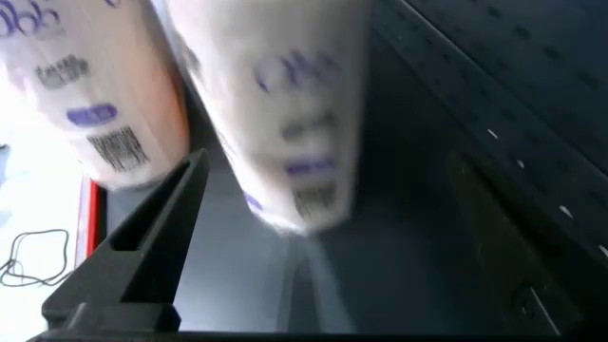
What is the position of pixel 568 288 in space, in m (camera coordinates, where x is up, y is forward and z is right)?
(-0.026, 0.068, 0.058)

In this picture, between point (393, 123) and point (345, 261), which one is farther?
point (393, 123)

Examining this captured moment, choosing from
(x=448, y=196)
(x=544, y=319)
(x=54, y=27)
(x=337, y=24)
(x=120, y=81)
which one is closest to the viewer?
(x=544, y=319)

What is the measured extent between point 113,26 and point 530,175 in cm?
28.1

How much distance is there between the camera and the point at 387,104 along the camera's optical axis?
0.939 feet

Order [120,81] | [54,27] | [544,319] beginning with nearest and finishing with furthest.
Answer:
[544,319]
[54,27]
[120,81]

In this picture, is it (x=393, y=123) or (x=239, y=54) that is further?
(x=393, y=123)

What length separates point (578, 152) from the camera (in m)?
0.19

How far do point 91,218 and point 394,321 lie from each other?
21.7 centimetres

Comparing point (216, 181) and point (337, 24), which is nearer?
point (337, 24)

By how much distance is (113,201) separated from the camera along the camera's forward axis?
0.23 metres

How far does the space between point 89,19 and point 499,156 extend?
11.12 inches

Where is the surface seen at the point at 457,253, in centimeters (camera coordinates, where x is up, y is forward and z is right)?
(-5.5, 20.6, 10.2)

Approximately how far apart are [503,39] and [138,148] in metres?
0.26

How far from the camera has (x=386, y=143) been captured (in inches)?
10.29

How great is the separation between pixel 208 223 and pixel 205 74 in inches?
5.13

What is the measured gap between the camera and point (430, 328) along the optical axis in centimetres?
18.1

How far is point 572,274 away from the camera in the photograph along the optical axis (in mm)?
71

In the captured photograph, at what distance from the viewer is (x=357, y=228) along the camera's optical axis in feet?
0.71

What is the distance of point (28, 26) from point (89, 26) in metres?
0.02

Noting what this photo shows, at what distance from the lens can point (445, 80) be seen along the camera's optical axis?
0.909 ft

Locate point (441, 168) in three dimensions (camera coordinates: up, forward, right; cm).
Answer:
(0.1, 24.6, 10.8)

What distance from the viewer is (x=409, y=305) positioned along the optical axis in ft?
0.61
